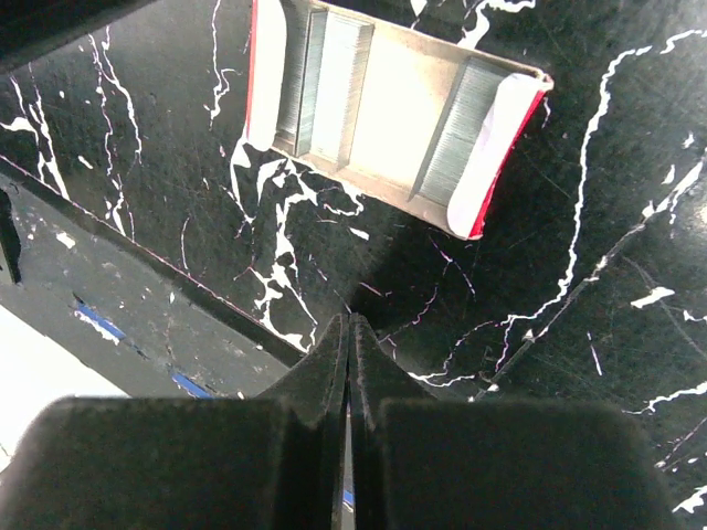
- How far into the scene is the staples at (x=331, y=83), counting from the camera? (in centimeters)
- 10.8 cm
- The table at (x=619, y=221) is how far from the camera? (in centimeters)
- 9.8 cm
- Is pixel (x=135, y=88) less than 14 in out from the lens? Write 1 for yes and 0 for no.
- 1
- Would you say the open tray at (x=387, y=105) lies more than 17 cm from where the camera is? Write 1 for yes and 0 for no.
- 0
